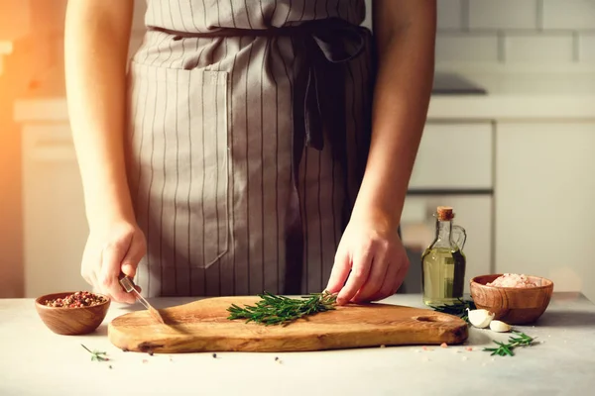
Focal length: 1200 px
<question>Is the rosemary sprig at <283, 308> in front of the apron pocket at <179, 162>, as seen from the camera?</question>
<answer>yes</answer>
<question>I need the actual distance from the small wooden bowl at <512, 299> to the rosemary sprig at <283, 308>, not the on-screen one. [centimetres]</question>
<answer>28.9cm</answer>
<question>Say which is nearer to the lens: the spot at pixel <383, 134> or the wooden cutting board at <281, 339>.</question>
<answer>the wooden cutting board at <281, 339></answer>
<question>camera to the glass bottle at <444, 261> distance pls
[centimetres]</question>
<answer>160.6cm</answer>
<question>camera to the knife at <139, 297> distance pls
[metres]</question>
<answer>1.533m</answer>
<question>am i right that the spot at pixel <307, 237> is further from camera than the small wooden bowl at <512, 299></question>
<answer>yes</answer>
